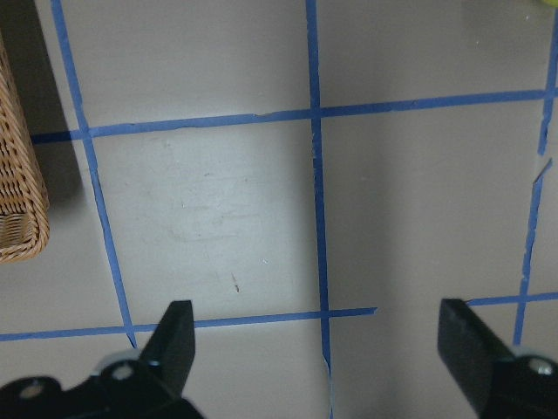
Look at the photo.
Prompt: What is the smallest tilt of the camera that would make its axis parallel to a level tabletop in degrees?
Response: 71 degrees

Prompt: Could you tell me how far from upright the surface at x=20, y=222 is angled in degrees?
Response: 30 degrees

